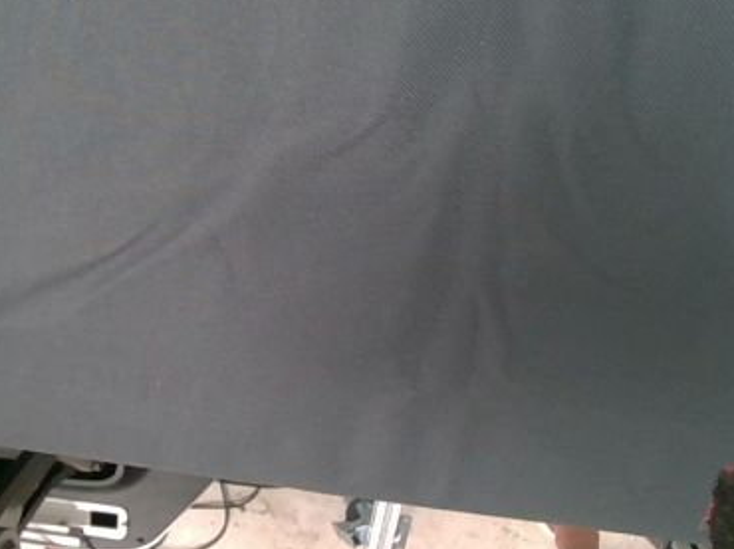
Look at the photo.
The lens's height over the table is 21cm.
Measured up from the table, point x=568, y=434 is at 0cm.
